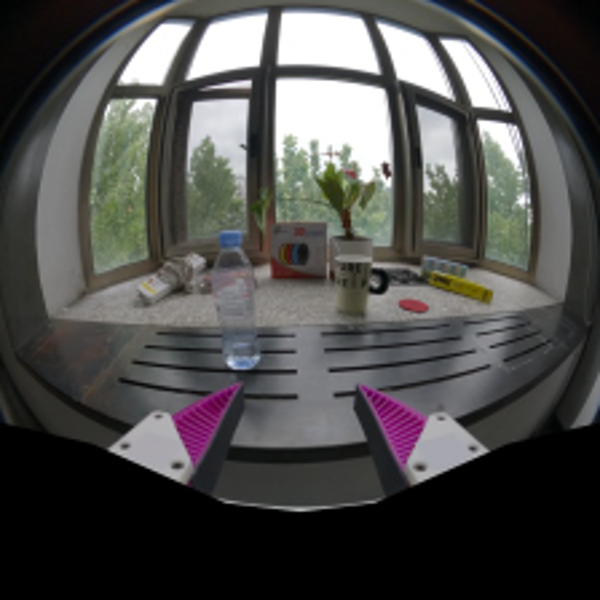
depth from camera for pixel (186, 183)
Measure in millimeters.
=> roughly 1017 millimetres
Distance of pixel (416, 170) from the lens? Measure in millimeters.
=> roughly 961 millimetres
How far is pixel (416, 170) located from pixel (312, 212)? Measure in millimeters.
=> roughly 609 millimetres
